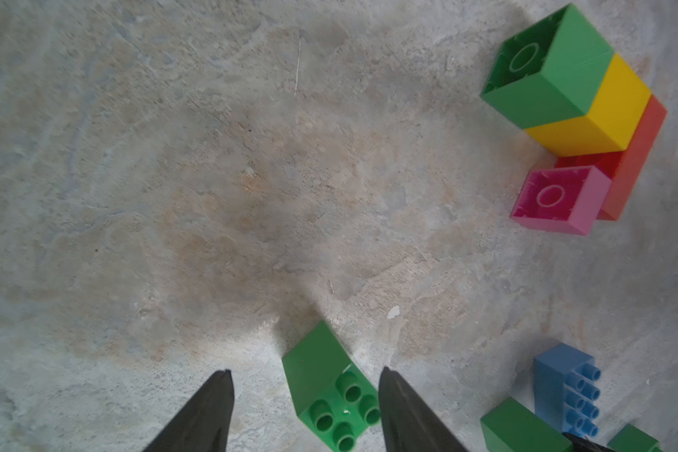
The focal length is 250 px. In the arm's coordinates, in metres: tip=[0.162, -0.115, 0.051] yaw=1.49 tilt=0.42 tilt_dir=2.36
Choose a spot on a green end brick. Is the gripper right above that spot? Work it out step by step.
Green end brick: pixel (333, 392)
Spot straight below the gripper: (285, 327)
Offset right in the image ≈ 0.013 m
Offset up in the image ≈ -0.012 m
Image right, in the arm's axes = (cos(yaw), sin(yaw)) = (cos(1.49), sin(1.49)) = (0.081, 0.997)
Image up, in the arm's axes = (-sin(yaw), cos(yaw)) = (-0.997, 0.081)
Move = offset right × image right + offset up × image up = 0.013 × (0.081, 0.997) + (-0.012) × (-0.997, 0.081) = (0.013, 0.012) m
New position = tip + move = (0.162, -0.115) + (0.013, 0.012) = (0.175, -0.103) m
Distance to move = √(0.013² + 0.012²) = 0.018 m
Lined up (within 0.02 m)? 0.018 < 0.02, so yes
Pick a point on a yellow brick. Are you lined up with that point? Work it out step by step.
Yellow brick: pixel (598, 132)
Spot straight below the gripper: (285, 327)
Offset right in the image ≈ 0.164 m
Offset up in the image ≈ 0.095 m
Image right, in the arm's axes = (cos(yaw), sin(yaw)) = (cos(1.49), sin(1.49)) = (0.081, 0.997)
Image up, in the arm's axes = (-sin(yaw), cos(yaw)) = (-0.997, 0.081)
Move = offset right × image right + offset up × image up = 0.164 × (0.081, 0.997) + 0.095 × (-0.997, 0.081) = (-0.081, 0.171) m
New position = tip + move = (0.162, -0.115) + (-0.081, 0.171) = (0.081, 0.056) m
Distance to move = √((-0.081)² + 0.171²) = 0.189 m
Lined up (within 0.02 m)? 0.189 ≥ 0.02, so no
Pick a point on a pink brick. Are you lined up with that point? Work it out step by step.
Pink brick: pixel (563, 195)
Spot straight below the gripper: (285, 327)
Offset right in the image ≈ 0.155 m
Offset up in the image ≈ 0.064 m
Image right, in the arm's axes = (cos(yaw), sin(yaw)) = (cos(1.49), sin(1.49)) = (0.081, 0.997)
Image up, in the arm's axes = (-sin(yaw), cos(yaw)) = (-0.997, 0.081)
Move = offset right × image right + offset up × image up = 0.155 × (0.081, 0.997) + 0.064 × (-0.997, 0.081) = (-0.051, 0.160) m
New position = tip + move = (0.162, -0.115) + (-0.051, 0.160) = (0.111, 0.045) m
Distance to move = √((-0.051)² + 0.160²) = 0.168 m
Lined up (within 0.02 m)? 0.168 ≥ 0.02, so no
